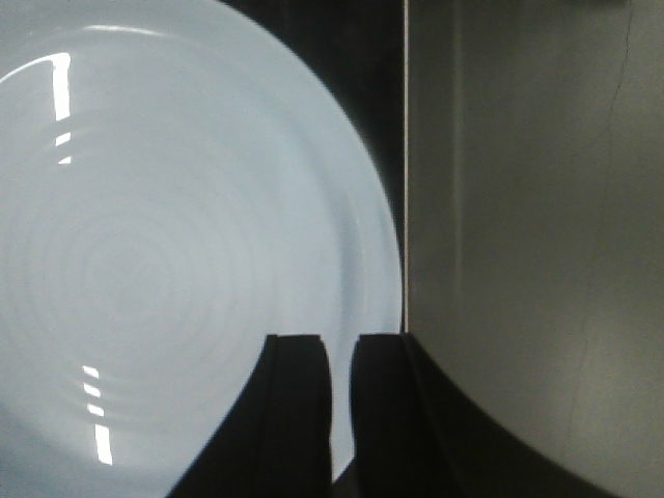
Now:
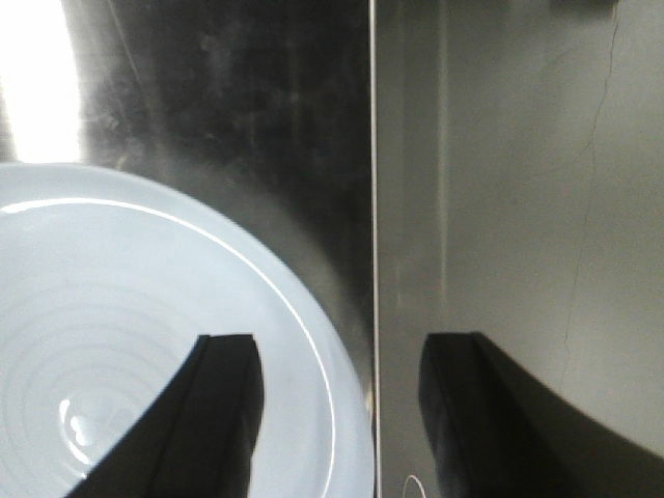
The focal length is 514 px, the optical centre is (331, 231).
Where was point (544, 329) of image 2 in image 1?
[562, 318]
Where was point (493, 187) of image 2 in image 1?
[509, 174]
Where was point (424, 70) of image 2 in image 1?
[439, 57]
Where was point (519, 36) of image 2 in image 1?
[534, 22]
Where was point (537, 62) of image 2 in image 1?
[553, 48]
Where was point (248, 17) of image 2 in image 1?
out of view
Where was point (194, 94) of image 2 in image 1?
out of view
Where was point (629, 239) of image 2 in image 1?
[648, 226]
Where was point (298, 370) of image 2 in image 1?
[329, 258]
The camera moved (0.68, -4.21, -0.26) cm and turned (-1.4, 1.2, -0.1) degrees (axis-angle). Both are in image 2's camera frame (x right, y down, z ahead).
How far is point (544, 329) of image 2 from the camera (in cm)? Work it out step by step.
Same point in image 1: (562, 318)
Lens distortion: small
Corrected for the turn = (562, 318) rotated by (1.4, -1.2, 0.1) degrees = (548, 305)
Parallax in y = 305 - 329 = -24 px
Pixels from centre = 305 - 231 = 74 px
Depth = (focal length × move down - pixels from centre × move ahead) / parallax = (514 × (-4.21) - 74 × (-0.26)) / (-24) = (-2163.94 - (-19.24)) / (-24) = -2144.7 / (-24) = 89.4 cm
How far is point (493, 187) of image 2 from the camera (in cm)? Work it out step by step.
Same point in image 1: (509, 174)
Lens distortion: small
Corrected for the turn = (509, 174) rotated by (1.4, -1.2, 0.1) degrees = (498, 162)
Parallax in y = 162 - 187 = -25 px
Pixels from centre = 162 - 231 = -69 px
Depth = (focal length × move down - pixels from centre × move ahead) / parallax = (514 × (-4.21) - (-69) × (-0.26)) / (-25) = (-2163.94 - 17.94) / (-25) = -2181.88 / (-25) = 87.3 cm
